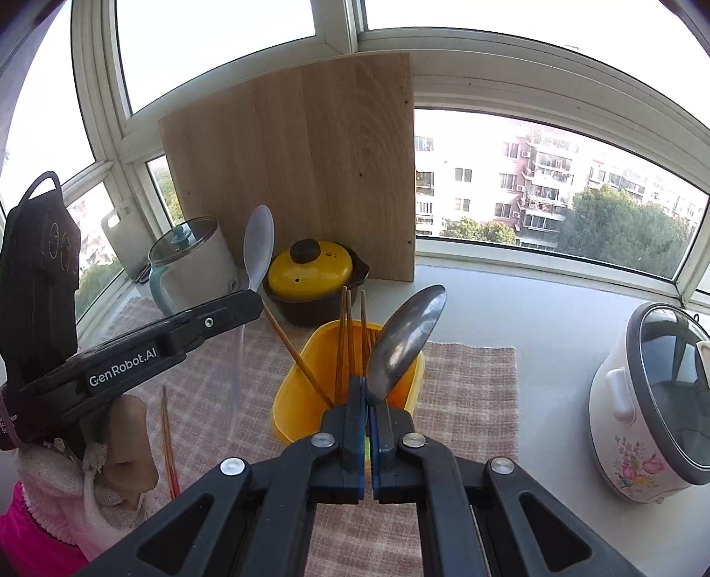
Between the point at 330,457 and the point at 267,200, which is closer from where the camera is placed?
the point at 330,457

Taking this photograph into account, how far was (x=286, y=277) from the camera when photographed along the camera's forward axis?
44.7cm

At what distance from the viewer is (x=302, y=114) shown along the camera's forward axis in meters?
0.41

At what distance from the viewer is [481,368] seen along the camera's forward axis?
0.38 meters

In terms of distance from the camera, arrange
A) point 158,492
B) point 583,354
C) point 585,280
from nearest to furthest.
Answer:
point 158,492 → point 583,354 → point 585,280

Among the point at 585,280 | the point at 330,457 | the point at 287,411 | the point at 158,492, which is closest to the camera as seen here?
the point at 330,457

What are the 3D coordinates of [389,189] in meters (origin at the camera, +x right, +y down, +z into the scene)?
(0.056, -0.163, 0.451)

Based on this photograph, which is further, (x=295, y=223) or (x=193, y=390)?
(x=295, y=223)

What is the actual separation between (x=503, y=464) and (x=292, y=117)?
50.9 centimetres

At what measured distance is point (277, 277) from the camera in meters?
0.46

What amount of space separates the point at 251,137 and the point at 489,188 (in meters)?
0.46

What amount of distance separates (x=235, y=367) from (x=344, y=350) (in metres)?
0.24

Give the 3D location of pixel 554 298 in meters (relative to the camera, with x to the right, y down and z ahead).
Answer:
(0.394, 0.012, 0.468)

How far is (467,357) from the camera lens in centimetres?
39.9

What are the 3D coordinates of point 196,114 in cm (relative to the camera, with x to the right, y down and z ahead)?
(-32.1, -35.8, 43.8)

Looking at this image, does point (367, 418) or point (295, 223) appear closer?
point (367, 418)

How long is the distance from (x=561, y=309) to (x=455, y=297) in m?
0.22

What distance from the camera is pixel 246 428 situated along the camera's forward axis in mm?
354

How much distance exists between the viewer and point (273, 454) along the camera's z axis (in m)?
0.32

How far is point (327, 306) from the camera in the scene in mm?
447

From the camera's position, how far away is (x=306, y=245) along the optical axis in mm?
457

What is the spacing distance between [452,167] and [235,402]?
21.98 inches

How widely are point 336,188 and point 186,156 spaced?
0.36 meters
